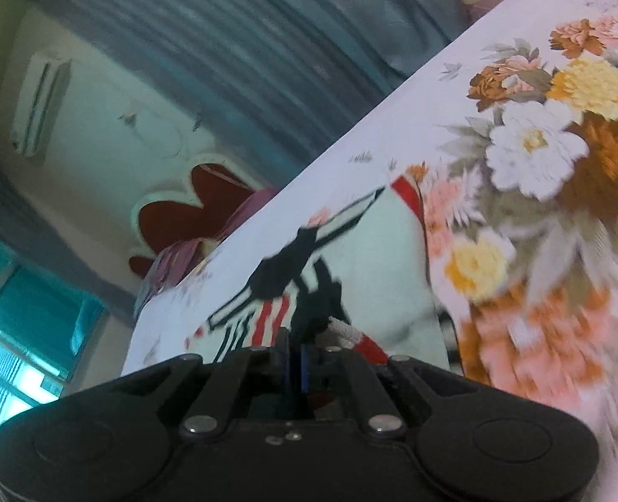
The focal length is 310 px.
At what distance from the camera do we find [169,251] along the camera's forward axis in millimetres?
1818

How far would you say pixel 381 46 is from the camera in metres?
1.22

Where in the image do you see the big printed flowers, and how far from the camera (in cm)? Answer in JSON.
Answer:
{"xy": [545, 152], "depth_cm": 22.6}

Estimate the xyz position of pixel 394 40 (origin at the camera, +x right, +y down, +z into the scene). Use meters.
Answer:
(0.412, -0.994, 1.190)

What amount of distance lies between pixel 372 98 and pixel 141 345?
4.925ft

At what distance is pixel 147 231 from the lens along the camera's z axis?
2110 mm

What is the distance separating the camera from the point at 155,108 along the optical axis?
5.181ft

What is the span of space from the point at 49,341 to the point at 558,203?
13.008 feet

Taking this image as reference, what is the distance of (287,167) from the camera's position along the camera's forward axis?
173.9 centimetres

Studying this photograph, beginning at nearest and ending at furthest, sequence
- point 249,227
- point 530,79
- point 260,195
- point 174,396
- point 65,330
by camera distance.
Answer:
point 174,396
point 530,79
point 249,227
point 260,195
point 65,330

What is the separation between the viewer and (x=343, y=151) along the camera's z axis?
1.882ft

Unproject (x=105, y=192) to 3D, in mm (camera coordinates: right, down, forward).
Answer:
(-1516, -456, 1946)

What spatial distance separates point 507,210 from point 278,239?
1.329 feet

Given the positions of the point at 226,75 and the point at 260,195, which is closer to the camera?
the point at 226,75

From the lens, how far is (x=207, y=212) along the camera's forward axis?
1.99m

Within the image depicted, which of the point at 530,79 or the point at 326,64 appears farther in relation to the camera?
the point at 326,64

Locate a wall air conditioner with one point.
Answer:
(41, 105)

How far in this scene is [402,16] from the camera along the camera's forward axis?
1107 mm

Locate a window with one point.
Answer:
(12, 345)

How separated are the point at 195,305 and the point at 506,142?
69.9 cm
